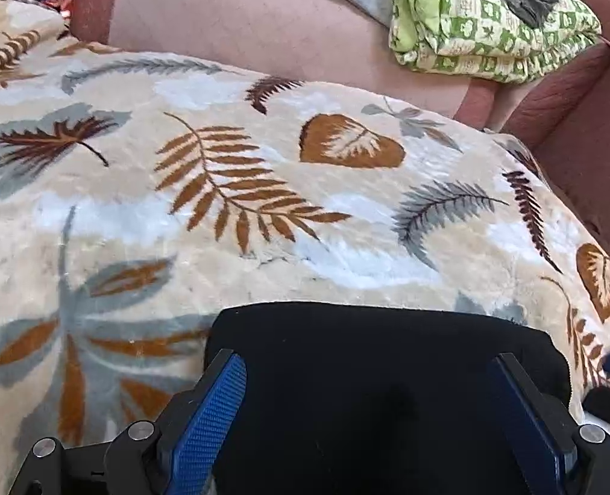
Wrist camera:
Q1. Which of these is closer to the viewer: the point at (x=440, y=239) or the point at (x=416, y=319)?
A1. The point at (x=416, y=319)

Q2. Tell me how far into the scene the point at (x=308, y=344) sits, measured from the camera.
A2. 0.153 metres

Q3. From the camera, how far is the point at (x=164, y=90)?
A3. 0.350 metres

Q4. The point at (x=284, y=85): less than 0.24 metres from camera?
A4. No

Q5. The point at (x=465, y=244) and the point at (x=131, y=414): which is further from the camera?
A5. The point at (x=465, y=244)

